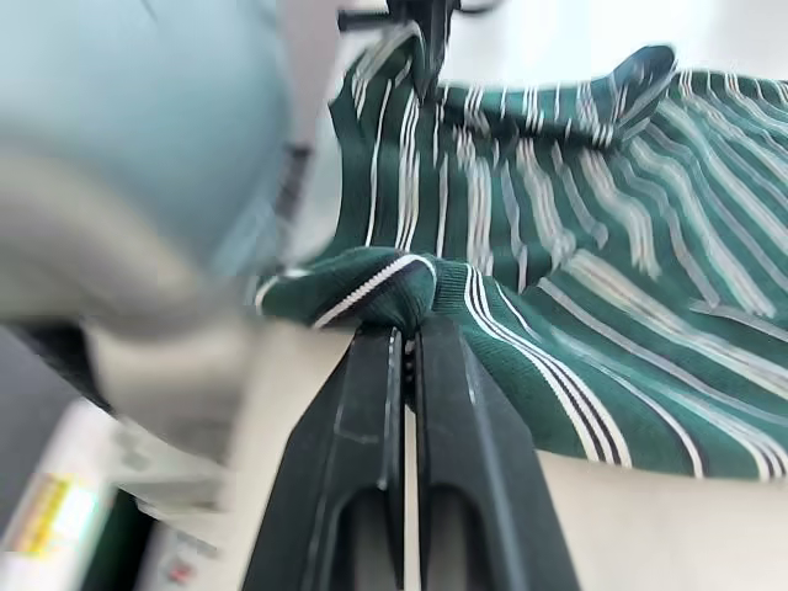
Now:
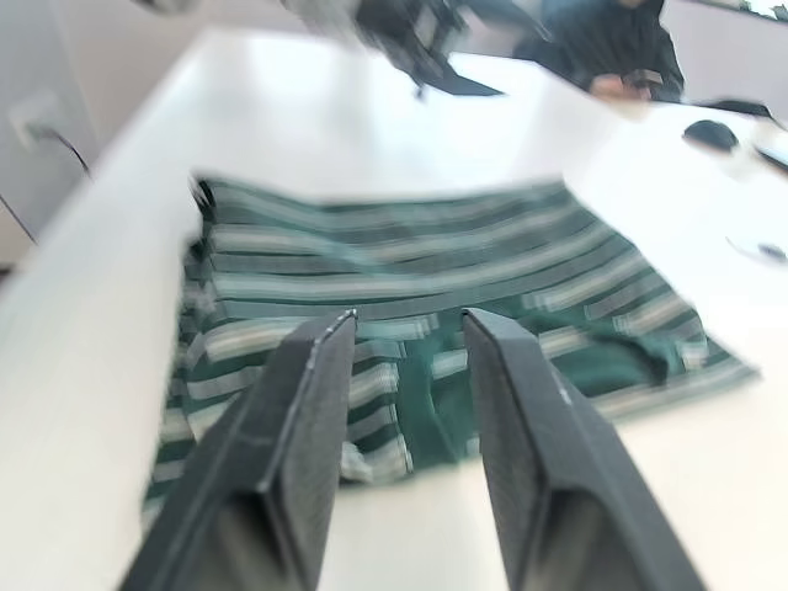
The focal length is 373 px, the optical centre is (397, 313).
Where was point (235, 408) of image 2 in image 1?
on the gripper
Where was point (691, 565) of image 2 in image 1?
on the gripper
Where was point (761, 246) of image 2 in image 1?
out of view
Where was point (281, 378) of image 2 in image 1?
on the gripper
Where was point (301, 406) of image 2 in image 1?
on the gripper
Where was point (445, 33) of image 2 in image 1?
out of view
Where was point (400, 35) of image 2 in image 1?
out of view
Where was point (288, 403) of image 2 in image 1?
on the gripper
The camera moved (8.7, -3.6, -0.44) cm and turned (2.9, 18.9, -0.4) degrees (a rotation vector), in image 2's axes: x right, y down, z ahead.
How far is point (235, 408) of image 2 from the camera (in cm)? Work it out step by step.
Match in image 1: it moves with the camera, so can't triangulate
Depth by eye ≈ 6.2 cm
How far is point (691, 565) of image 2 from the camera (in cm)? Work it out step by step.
Match in image 1: it moves with the camera, so can't triangulate
Depth by eye ≈ 4.4 cm
